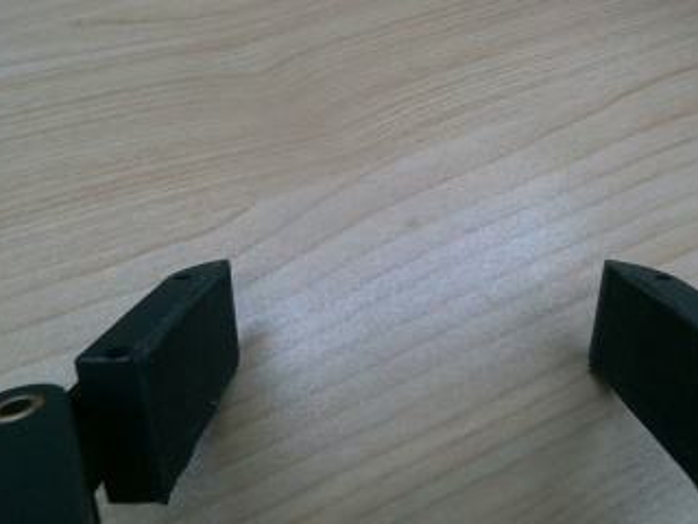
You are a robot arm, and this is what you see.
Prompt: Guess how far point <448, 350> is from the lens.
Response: 4.1 inches.

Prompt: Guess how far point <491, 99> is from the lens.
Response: 5.5 inches.

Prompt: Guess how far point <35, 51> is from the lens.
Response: 6.1 inches.

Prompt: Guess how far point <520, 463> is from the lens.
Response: 3.6 inches.

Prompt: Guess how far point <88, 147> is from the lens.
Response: 5.3 inches.

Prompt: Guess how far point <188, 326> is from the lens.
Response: 2.8 inches.

